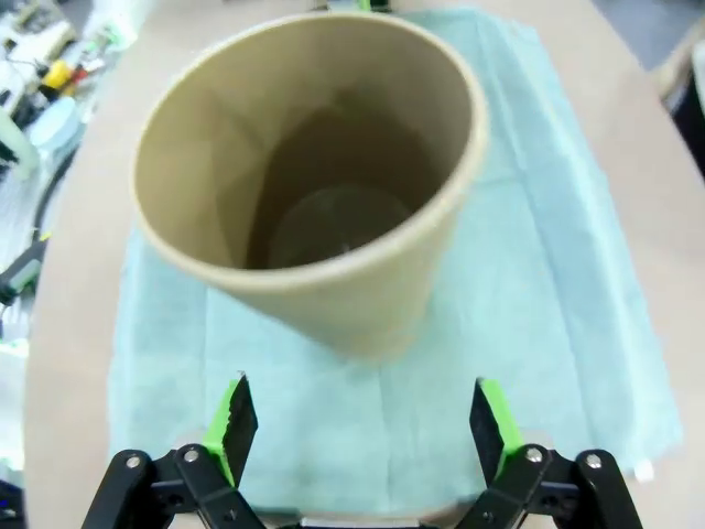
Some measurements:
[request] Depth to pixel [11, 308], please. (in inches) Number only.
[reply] 17.9
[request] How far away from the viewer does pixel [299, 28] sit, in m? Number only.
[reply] 0.104
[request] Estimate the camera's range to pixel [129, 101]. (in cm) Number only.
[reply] 36.2
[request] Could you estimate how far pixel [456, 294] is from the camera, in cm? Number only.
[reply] 22.5
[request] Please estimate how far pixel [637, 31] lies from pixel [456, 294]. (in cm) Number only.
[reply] 235.4
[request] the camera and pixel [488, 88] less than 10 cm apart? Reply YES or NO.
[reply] NO
